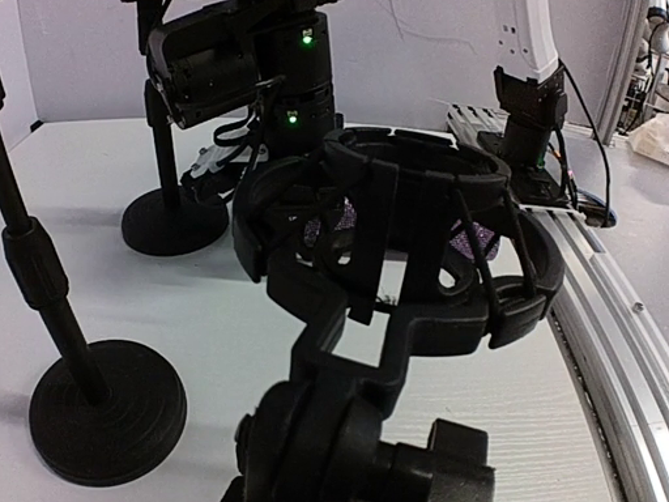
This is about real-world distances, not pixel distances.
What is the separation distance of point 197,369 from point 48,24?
67.6 centimetres

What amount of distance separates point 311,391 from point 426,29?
697 mm

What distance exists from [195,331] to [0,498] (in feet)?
0.619

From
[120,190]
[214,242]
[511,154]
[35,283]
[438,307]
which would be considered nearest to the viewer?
[438,307]

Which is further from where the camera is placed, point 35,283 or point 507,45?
point 507,45

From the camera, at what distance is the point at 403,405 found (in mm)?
285

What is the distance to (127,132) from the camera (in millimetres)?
615

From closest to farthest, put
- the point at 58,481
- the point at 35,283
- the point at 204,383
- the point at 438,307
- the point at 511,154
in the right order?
the point at 438,307
the point at 35,283
the point at 58,481
the point at 204,383
the point at 511,154

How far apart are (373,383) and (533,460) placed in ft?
0.816

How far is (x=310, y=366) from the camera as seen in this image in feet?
0.233

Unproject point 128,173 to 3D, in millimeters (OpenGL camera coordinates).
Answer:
(-257, 100, -513)

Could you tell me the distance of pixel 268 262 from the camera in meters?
0.104

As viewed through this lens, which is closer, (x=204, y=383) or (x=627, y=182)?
(x=204, y=383)

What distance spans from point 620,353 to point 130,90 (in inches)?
30.55

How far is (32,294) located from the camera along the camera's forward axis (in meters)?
0.175

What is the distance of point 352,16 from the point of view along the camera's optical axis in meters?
0.623

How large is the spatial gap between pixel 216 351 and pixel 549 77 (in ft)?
1.511

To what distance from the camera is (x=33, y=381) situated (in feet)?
0.863

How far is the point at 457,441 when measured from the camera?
0.227 ft

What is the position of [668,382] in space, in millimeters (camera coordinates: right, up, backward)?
(283, -106, -292)

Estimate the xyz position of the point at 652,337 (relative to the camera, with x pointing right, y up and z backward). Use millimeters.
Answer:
(292, -76, -332)

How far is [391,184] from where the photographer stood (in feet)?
0.305

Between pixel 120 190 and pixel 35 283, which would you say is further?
pixel 120 190
